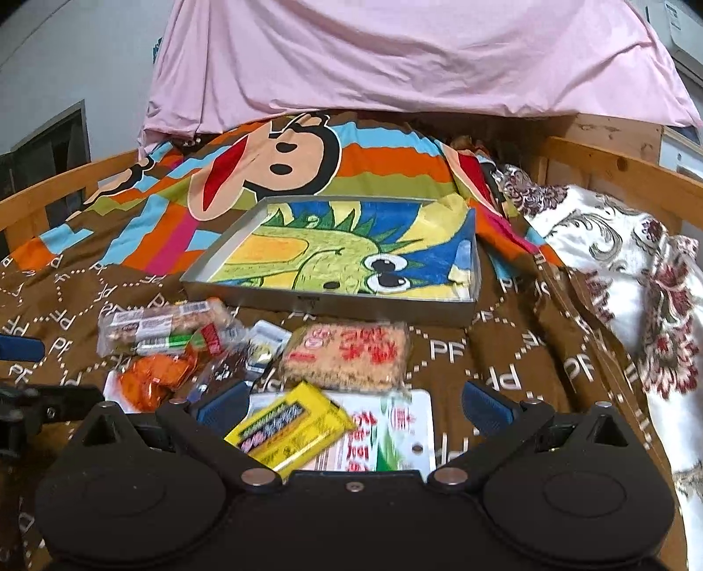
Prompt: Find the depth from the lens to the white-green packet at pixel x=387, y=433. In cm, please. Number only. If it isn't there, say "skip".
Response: 21.0

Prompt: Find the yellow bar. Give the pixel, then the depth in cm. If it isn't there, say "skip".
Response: x=290, y=424, 20.0 centimeters

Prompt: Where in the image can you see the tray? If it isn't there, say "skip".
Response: x=325, y=305

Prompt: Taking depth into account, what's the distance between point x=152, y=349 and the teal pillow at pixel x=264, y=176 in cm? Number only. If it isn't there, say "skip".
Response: skip

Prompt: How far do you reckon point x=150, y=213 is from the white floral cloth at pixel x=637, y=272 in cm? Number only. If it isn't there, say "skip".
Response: 72.4

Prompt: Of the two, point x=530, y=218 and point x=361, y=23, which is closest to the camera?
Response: point x=530, y=218

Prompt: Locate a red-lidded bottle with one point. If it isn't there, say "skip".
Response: skip

